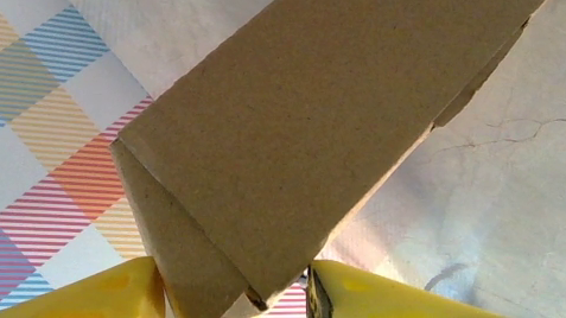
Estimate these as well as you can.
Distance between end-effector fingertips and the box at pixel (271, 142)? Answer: about 2.9 centimetres
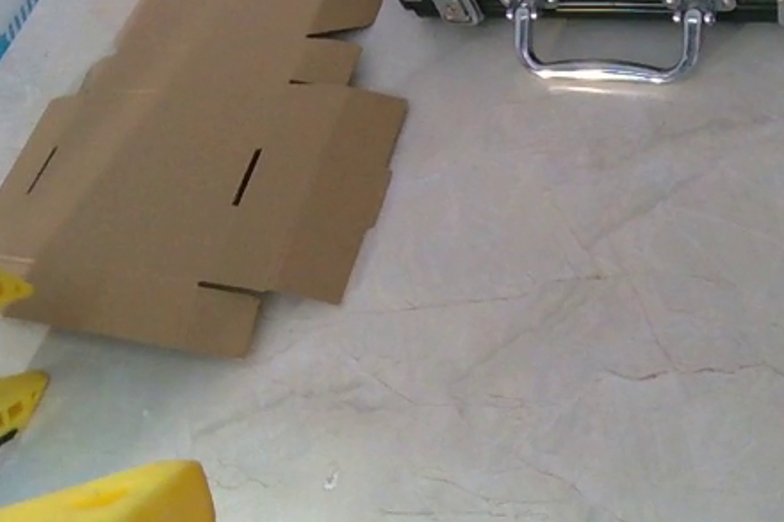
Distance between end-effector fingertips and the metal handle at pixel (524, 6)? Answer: about 34.2 centimetres
